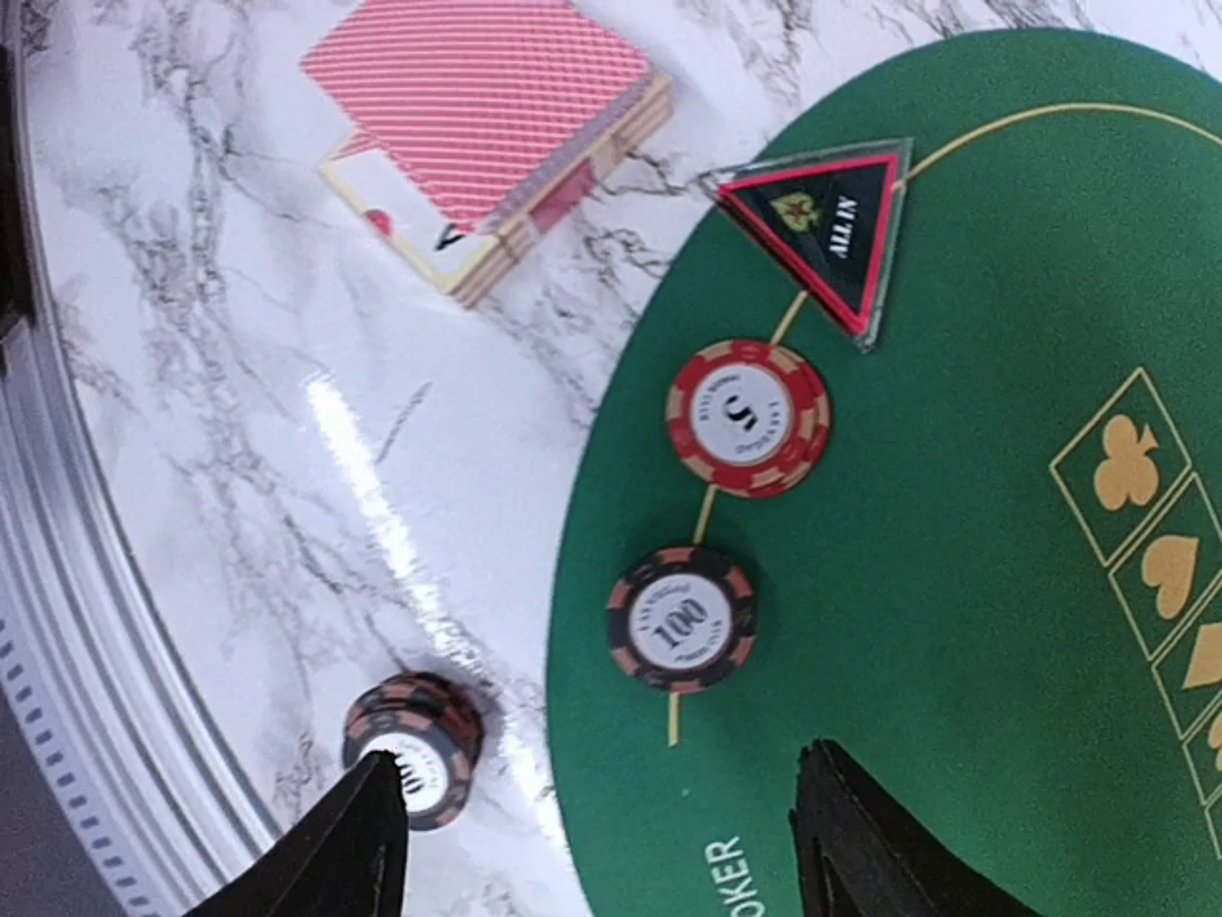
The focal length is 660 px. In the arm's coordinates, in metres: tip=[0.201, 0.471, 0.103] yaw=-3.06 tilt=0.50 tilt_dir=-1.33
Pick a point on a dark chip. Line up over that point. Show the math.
Dark chip: at (682, 618)
Going straight down, the gripper lands at: (625, 660)
Offset right in the picture ≈ 0.015 m
Offset up in the picture ≈ 0.012 m
Picture right, in the arm's axes = (cos(yaw), sin(yaw)) = (cos(-3.06), sin(-3.06)) = (-0.997, -0.082)
Picture up, in the arm's axes = (-sin(yaw), cos(yaw)) = (0.082, -0.997)
Move = offset right × picture right + offset up × picture up = 0.015 × (-0.997, -0.082) + 0.012 × (0.082, -0.997) = (-0.014, -0.013) m
Goal = tip + move = (0.201, 0.471) + (-0.014, -0.013) = (0.187, 0.458) m
Length of the move = √((-0.014)² + (-0.013)²) = 0.019 m
Lined up to begin with (within 0.02 m)? 0.019 < 0.02, so yes
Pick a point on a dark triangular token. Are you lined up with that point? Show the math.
Dark triangular token: at (821, 211)
Going straight down, the gripper lands at: (625, 660)
Offset right in the picture ≈ 0.059 m
Offset up in the picture ≈ 0.126 m
Picture right, in the arm's axes = (cos(yaw), sin(yaw)) = (cos(-3.06), sin(-3.06)) = (-0.997, -0.082)
Picture up, in the arm's axes = (-sin(yaw), cos(yaw)) = (0.082, -0.997)
Move = offset right × picture right + offset up × picture up = 0.059 × (-0.997, -0.082) + 0.126 × (0.082, -0.997) = (-0.048, -0.130) m
Goal = tip + move = (0.201, 0.471) + (-0.048, -0.130) = (0.153, 0.341) m
Length of the move = √((-0.048)² + (-0.130)²) = 0.139 m
Lined up (within 0.02 m)? 0.139 ≥ 0.02, so no
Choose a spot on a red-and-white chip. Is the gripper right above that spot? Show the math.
Red-and-white chip: at (749, 415)
Going straight down, the gripper lands at: (625, 660)
Offset right in the picture ≈ 0.034 m
Offset up in the picture ≈ 0.065 m
Picture right, in the arm's axes = (cos(yaw), sin(yaw)) = (cos(-3.06), sin(-3.06)) = (-0.997, -0.082)
Picture up, in the arm's axes = (-sin(yaw), cos(yaw)) = (0.082, -0.997)
Move = offset right × picture right + offset up × picture up = 0.034 × (-0.997, -0.082) + 0.065 × (0.082, -0.997) = (-0.029, -0.068) m
Goal = tip + move = (0.201, 0.471) + (-0.029, -0.068) = (0.172, 0.403) m
Length of the move = √((-0.029)² + (-0.068)²) = 0.074 m
Lined up (within 0.02 m)? 0.074 ≥ 0.02, so no
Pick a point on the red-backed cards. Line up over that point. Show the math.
Red-backed cards: at (478, 96)
Going straight down, the gripper lands at: (625, 660)
Offset right in the picture ≈ -0.035 m
Offset up in the picture ≈ 0.149 m
Picture right, in the arm's axes = (cos(yaw), sin(yaw)) = (cos(-3.06), sin(-3.06)) = (-0.997, -0.082)
Picture up, in the arm's axes = (-sin(yaw), cos(yaw)) = (0.082, -0.997)
Move = offset right × picture right + offset up × picture up = -0.035 × (-0.997, -0.082) + 0.149 × (0.082, -0.997) = (0.047, -0.146) m
Goal = tip + move = (0.201, 0.471) + (0.047, -0.146) = (0.248, 0.325) m
Length of the move = √(0.047² + (-0.146)²) = 0.153 m
Lined up to begin with (within 0.02 m)? 0.153 ≥ 0.02, so no
